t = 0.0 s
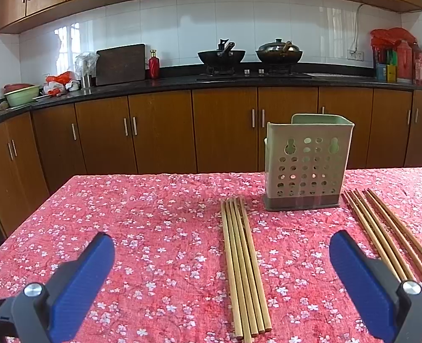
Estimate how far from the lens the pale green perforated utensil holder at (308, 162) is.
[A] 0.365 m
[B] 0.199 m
A

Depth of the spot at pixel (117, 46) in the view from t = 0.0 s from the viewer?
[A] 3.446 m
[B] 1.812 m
B

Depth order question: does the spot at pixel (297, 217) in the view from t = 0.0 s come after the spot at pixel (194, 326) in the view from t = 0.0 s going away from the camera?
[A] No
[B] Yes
B

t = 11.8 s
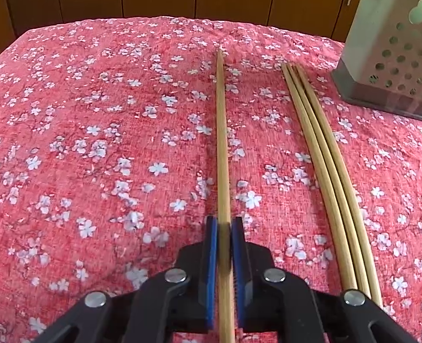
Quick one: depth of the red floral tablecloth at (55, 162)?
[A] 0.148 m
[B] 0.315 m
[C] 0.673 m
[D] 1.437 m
A

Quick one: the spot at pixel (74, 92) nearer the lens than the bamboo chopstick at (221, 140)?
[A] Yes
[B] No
B

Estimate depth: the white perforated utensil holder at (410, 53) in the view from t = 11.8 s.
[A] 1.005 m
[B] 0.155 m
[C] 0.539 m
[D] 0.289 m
B

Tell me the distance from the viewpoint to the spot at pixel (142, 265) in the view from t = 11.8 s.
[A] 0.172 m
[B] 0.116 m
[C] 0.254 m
B

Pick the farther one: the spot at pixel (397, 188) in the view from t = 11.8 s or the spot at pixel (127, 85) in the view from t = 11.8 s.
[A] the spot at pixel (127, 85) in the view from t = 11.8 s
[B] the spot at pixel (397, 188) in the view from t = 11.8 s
A

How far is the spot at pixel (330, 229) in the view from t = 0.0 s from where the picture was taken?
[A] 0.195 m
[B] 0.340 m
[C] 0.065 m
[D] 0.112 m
B

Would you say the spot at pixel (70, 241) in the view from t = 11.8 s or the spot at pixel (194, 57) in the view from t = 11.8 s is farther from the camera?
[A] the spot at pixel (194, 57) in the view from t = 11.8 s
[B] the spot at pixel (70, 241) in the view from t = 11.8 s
A

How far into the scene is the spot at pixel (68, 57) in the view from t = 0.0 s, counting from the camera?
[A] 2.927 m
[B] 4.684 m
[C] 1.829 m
C

